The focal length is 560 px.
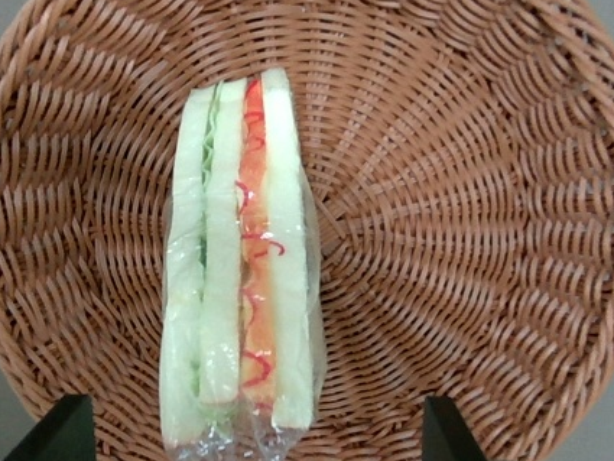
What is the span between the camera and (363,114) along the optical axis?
264 mm

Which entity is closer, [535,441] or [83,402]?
[83,402]

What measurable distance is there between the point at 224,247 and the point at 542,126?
0.15 m

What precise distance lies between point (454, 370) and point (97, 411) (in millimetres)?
180

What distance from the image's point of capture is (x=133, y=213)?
10.79 inches

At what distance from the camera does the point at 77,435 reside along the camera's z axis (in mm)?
138

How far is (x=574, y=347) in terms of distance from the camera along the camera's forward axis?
25.2 centimetres

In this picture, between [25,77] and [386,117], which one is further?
[386,117]

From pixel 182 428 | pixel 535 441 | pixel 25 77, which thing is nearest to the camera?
pixel 182 428

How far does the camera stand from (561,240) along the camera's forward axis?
259mm

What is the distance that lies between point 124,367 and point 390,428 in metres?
0.14

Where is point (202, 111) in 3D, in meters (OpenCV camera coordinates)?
(-0.043, -0.049, 0.231)

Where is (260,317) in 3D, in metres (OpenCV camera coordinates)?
(-0.015, 0.028, 0.184)

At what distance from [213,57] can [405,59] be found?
89 millimetres

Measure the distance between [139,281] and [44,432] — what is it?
16.1 cm

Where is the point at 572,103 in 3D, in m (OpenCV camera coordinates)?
(0.110, -0.052, 0.230)

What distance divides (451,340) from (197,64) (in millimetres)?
185

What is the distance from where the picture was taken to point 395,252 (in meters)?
0.28

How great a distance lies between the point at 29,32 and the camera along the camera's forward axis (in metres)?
0.22

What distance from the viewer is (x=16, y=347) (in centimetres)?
24.8

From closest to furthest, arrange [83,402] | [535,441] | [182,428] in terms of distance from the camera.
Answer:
[83,402] → [182,428] → [535,441]

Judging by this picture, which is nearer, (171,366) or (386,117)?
(171,366)

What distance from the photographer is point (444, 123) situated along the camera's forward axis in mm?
264
